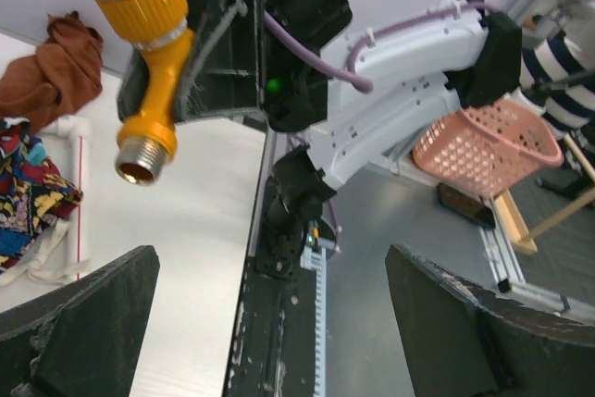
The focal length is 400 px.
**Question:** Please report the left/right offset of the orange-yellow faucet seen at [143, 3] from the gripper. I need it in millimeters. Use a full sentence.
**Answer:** The off-center distance of the orange-yellow faucet seen at [143, 3] from the gripper centerline is 55 mm to the left.

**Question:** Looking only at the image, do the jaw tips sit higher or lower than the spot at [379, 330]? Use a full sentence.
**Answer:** The jaw tips are higher in the image.

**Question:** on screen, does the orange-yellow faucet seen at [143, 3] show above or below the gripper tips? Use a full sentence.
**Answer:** The orange-yellow faucet seen at [143, 3] appears above the gripper tips in the image.

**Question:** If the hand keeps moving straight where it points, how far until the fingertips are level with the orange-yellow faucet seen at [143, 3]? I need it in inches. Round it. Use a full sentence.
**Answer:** Depth-wise, along the approach, the orange-yellow faucet seen at [143, 3] lies in front of the fingers by 4 in.

